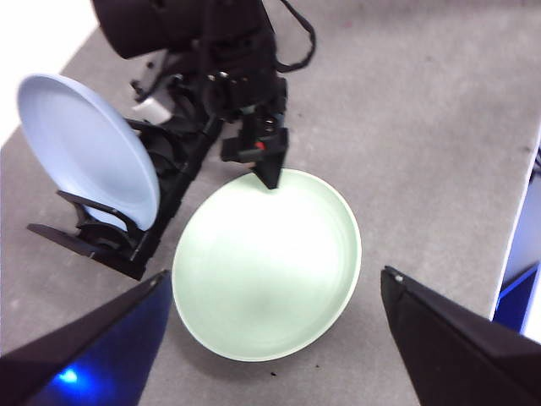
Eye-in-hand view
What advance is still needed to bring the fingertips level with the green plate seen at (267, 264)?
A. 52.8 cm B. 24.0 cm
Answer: B
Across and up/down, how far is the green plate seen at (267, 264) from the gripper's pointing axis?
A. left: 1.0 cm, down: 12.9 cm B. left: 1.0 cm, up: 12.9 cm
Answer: A
